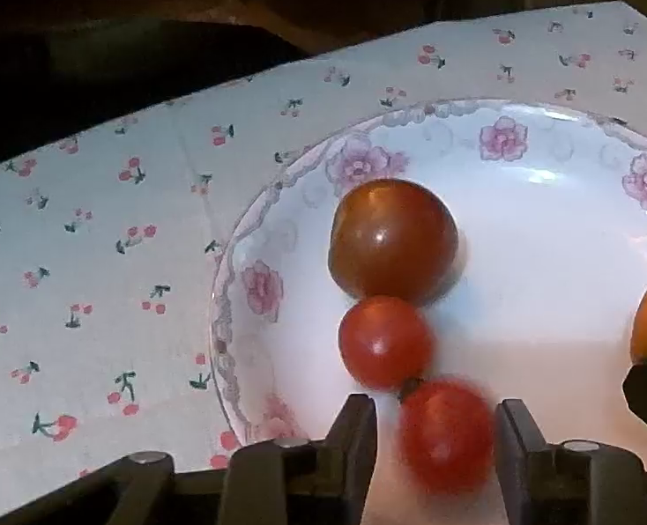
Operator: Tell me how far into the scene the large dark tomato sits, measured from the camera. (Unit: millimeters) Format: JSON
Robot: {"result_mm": 197}
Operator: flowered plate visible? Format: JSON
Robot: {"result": true}
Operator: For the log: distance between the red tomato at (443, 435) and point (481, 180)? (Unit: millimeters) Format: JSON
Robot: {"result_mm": 124}
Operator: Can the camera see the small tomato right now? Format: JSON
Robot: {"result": true}
